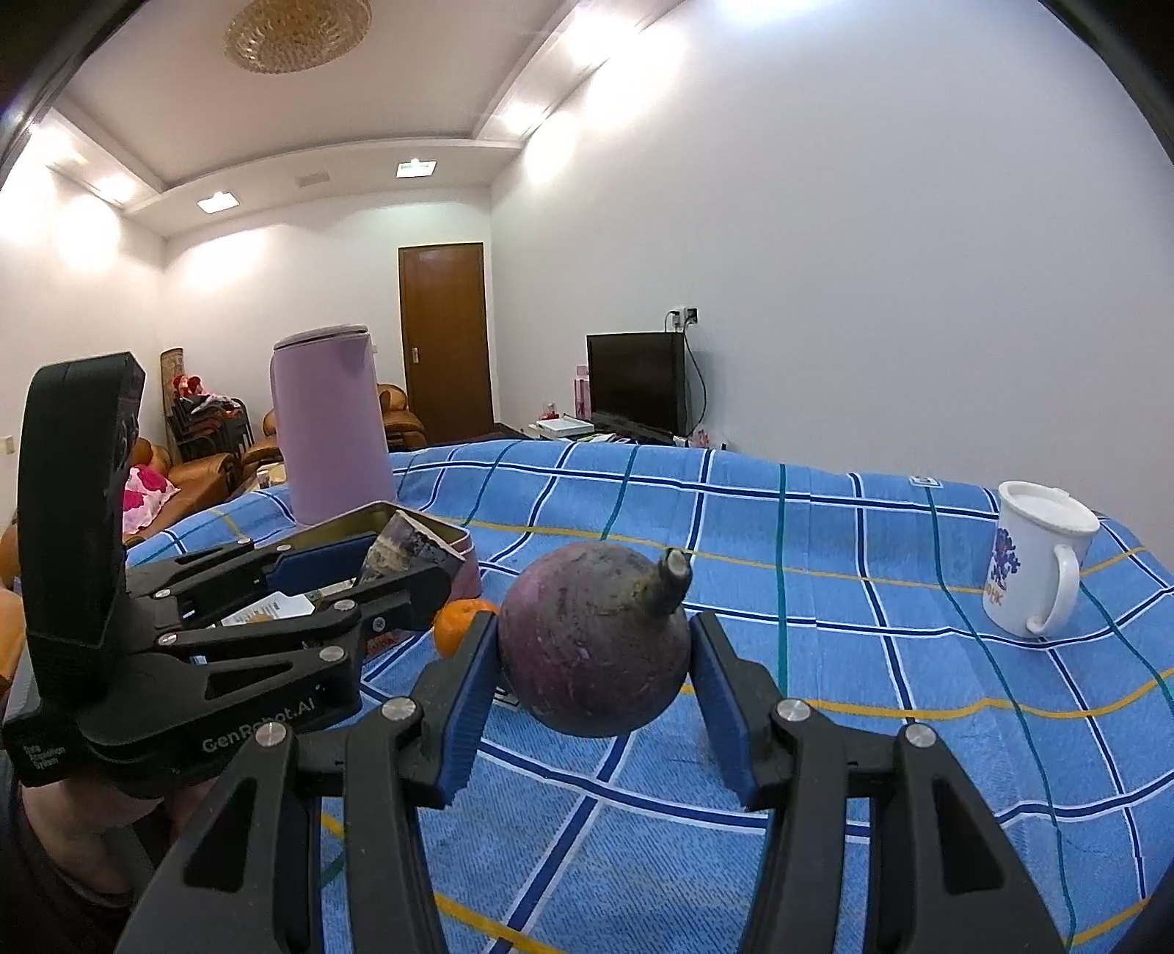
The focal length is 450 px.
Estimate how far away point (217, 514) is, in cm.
42.5
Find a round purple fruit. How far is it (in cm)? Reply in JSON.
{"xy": [593, 645], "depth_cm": 9.3}
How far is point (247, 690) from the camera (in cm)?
7.6
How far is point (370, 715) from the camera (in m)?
0.070
